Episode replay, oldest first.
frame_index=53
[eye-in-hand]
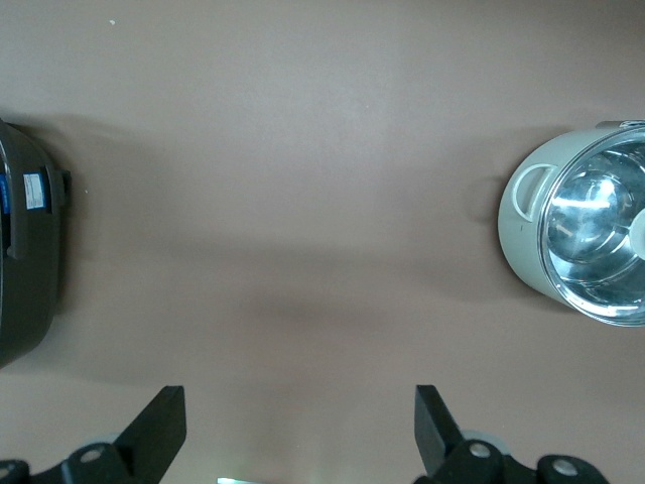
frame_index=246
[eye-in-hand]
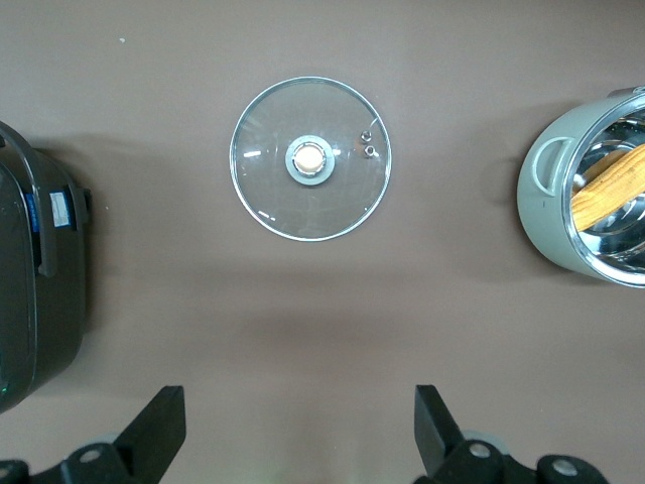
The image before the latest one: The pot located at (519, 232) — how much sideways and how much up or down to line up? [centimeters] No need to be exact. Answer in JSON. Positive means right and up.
{"right_cm": 26, "up_cm": 5}
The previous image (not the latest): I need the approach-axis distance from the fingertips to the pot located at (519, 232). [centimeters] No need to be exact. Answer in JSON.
{"estimate_cm": 35}
